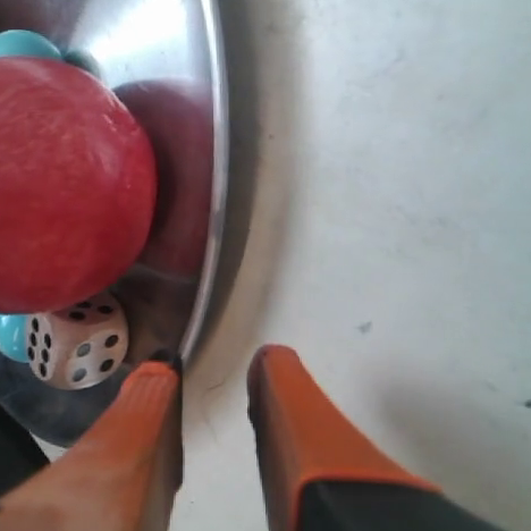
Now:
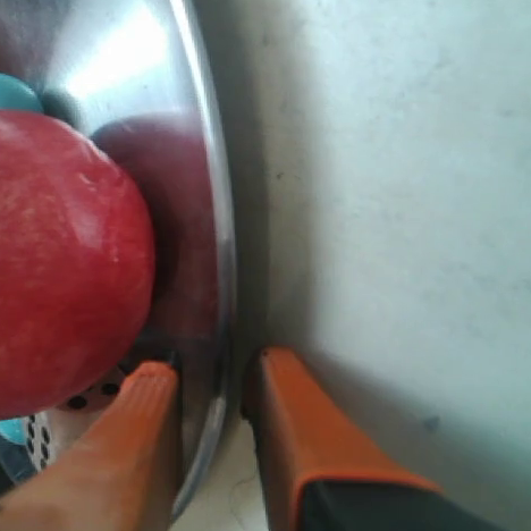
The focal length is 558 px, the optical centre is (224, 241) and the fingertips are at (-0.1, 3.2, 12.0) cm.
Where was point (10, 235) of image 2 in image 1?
[51, 153]
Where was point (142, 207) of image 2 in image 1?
[150, 151]
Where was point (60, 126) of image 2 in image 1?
[90, 77]
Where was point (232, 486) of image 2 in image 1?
[203, 391]
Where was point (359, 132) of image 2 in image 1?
[336, 104]
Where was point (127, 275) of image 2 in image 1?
[135, 201]
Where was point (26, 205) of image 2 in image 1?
[65, 132]
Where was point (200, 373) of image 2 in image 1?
[180, 305]
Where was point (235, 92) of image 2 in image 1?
[240, 66]
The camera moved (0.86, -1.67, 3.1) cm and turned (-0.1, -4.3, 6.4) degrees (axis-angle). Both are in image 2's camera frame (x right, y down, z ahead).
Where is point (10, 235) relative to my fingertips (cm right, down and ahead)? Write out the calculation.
Match in image 1: (51, 153)
Lens distortion: small
Corrected for the turn = (51, 153) rotated by (0.1, 4.3, -6.4) degrees = (87, 171)
Shift in x = 87 - 10 = 77 px
Pixels from centre = 87 - 224 = -137 px
Depth = (focal length · move right - pixels from centre · move ahead) / shift = (558 · 0.86 - (-137) · 3.1) / 77 = (479.88 - (-424.7)) / 77 = 904.58 / 77 = 11.7 cm
Right of the camera = (x - centre x) · depth / focal length = (10 - 224) · 11.7 / 558 = -4.5 cm
Down from the camera = (y - centre y) · depth / focal length = (235 - 241) · 11.7 / 558 = -0.1 cm
Offset = (right, down, depth) - fingertips = (-4.5, -0.1, 11.7) - (-0.1, 3.2, 12.0) = (-4.4, -3.3, -0.3) cm
Between the fingers? no
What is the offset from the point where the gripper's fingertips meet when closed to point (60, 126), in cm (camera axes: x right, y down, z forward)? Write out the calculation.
Match in image 1: (90, 77)
Lens distortion: small
Corrected for the turn = (90, 77) rotated by (0.1, 4.3, -6.4) degrees = (116, 92)
Shift in x = 116 - 60 = 56 px
Pixels from centre = 116 - 224 = -108 px
Depth = (focal length · move right - pixels from centre · move ahead) / shift = (558 · 0.86 - (-108) · 3.1) / 56 = (479.88 - (-334.8)) / 56 = 814.68 / 56 = 14.5 cm
Right of the camera = (x - centre x) · depth / focal length = (60 - 224) · 14.5 / 558 = -4.3 cm
Down from the camera = (y - centre y) · depth / focal length = (126 - 241) · 14.5 / 558 = -3.0 cm
Offset = (right, down, depth) - fingertips = (-4.3, -3.0, 14.5) - (-0.1, 3.2, 12.0) = (-4.2, -6.2, 2.5) cm
Between the fingers? no
